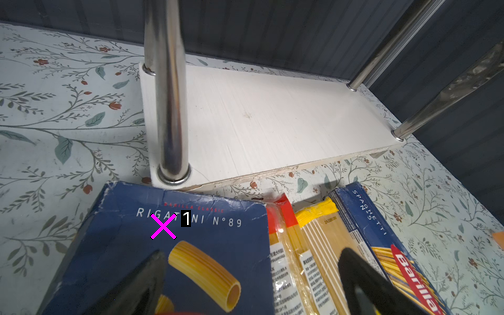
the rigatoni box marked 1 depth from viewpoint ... 14 centimetres
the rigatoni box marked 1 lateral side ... Left
